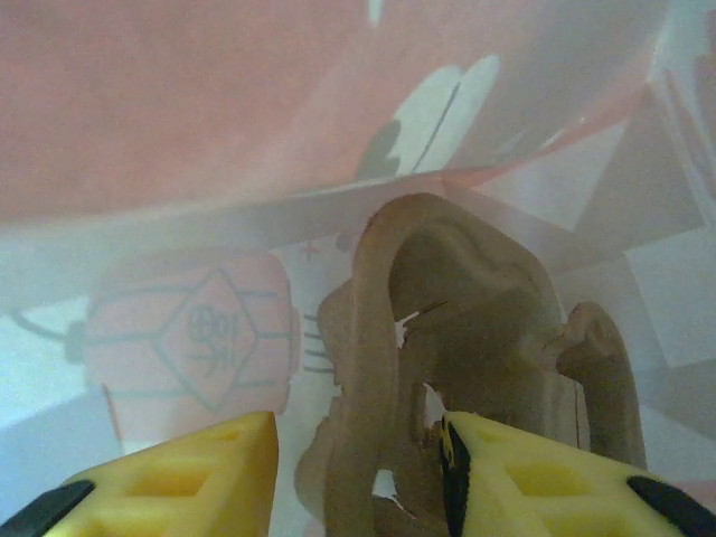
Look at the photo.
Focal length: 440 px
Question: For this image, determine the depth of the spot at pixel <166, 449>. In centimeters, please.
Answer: 7.4

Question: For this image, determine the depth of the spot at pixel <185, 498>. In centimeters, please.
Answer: 6.1

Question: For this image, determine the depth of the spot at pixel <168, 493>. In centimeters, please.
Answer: 7.1

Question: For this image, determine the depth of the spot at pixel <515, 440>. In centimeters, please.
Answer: 7.5

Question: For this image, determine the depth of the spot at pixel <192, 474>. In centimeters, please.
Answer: 7.0

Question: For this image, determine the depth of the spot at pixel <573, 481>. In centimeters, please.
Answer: 6.6

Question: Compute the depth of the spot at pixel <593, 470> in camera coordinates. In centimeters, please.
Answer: 6.5

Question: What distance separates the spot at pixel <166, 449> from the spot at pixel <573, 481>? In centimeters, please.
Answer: 6.6

